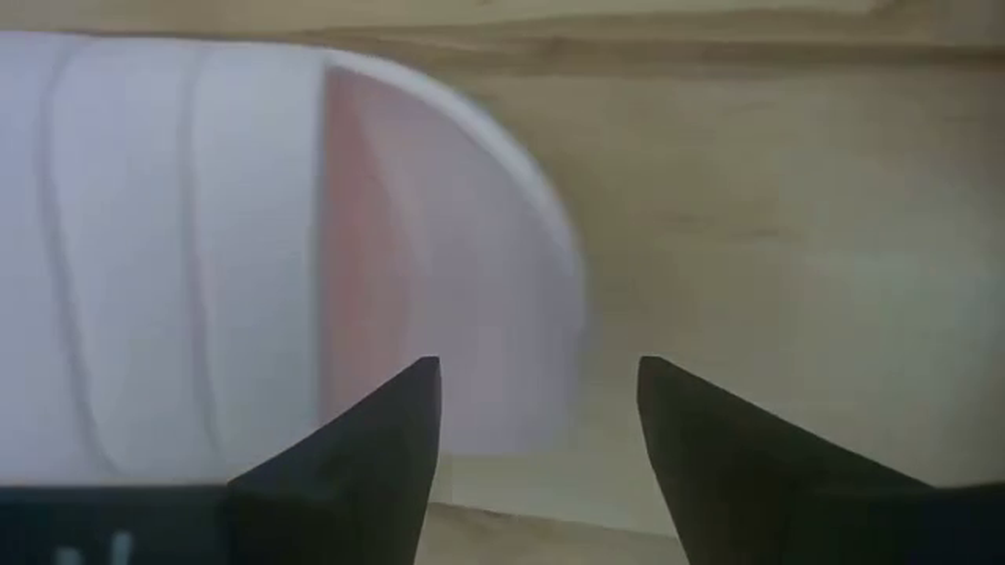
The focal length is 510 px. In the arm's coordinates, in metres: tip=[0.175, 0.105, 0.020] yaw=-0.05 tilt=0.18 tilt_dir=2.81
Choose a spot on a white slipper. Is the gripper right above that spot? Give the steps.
White slipper: at (187, 250)
Where the gripper would land: (557, 313)
Offset right in the picture ≈ -0.069 m
Offset up in the picture ≈ 0.028 m
Picture right, in the arm's axes = (cos(yaw), sin(yaw)) = (cos(-0.05), sin(-0.05)) = (0.999, -0.050)
Picture up, in the arm's axes = (-sin(yaw), cos(yaw)) = (0.050, 0.999)
Move = offset right * picture right + offset up * picture up = -0.069 * (0.999, -0.050) + 0.028 * (0.050, 0.999) = (-0.068, 0.031) m
Target = tip + move = (0.175, 0.105) + (-0.068, 0.031) = (0.107, 0.136) m
Length of the move = sqrt((-0.068)^2 + 0.031^2) = 0.075 m
Lined up (within 0.02 m)? 0.075 >= 0.02, so no
